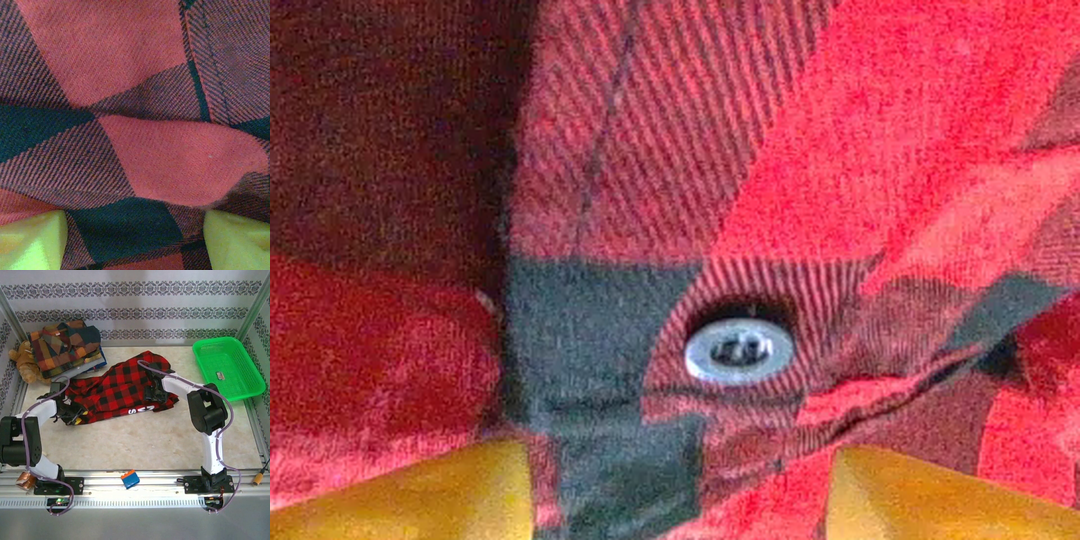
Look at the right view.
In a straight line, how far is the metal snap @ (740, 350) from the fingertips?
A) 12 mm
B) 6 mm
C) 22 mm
C
